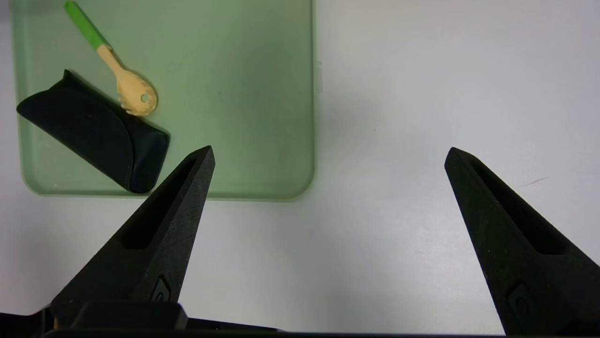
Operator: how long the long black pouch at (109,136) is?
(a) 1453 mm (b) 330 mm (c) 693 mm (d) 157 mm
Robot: d
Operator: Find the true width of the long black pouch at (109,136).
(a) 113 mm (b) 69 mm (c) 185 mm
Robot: b
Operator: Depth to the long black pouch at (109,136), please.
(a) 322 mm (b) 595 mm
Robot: a
